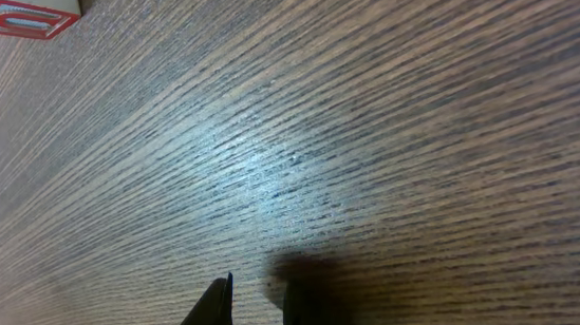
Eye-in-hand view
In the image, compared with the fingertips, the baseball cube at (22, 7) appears higher.
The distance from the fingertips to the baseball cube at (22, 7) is 12.1 centimeters.
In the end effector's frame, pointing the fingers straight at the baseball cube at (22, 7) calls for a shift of 8.0 centimeters left and 7.3 centimeters up.
